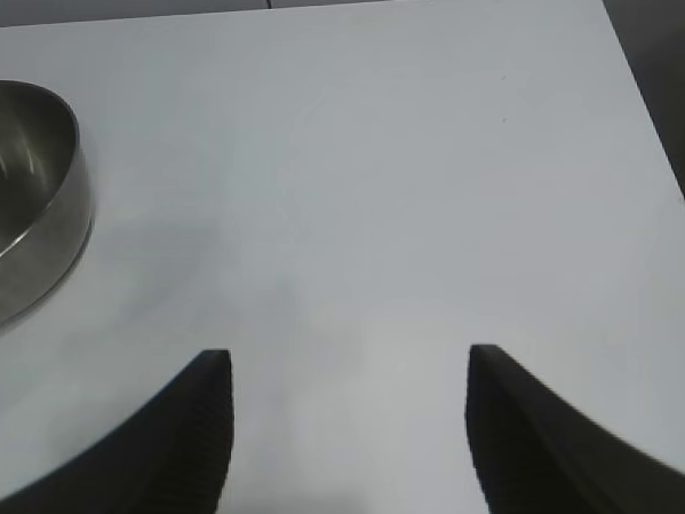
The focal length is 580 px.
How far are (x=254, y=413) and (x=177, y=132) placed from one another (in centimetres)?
26.3

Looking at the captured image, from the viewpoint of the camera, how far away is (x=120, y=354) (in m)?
0.356

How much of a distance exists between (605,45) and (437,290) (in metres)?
0.322

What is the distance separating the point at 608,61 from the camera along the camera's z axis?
51.9 cm

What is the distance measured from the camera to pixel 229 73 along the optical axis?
537 mm

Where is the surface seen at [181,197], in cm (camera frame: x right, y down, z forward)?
(-12.1, -4.5, 43.7)

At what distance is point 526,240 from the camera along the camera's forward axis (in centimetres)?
39.8

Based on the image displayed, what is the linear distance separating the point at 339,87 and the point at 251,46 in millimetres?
112

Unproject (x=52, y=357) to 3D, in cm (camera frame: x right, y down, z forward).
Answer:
(-17.5, 6.0, 35.6)

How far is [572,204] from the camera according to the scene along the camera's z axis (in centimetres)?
41.7

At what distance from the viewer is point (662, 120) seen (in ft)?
2.131

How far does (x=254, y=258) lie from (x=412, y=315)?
0.114m

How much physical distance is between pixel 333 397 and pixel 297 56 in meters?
0.346

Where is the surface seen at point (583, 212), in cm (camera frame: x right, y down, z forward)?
(16.8, -3.1, 41.2)

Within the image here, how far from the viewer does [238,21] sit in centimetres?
59.2

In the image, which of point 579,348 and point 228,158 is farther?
point 228,158

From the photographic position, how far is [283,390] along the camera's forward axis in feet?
1.104

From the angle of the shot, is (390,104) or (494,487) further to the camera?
(390,104)

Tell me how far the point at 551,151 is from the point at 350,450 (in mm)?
277

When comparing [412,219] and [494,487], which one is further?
[412,219]

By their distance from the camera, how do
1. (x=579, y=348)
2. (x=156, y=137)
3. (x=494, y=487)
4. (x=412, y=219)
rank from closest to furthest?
1. (x=494, y=487)
2. (x=579, y=348)
3. (x=412, y=219)
4. (x=156, y=137)

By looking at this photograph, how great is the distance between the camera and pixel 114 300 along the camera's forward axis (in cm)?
38.1

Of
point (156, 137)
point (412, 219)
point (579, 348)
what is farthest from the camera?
point (156, 137)
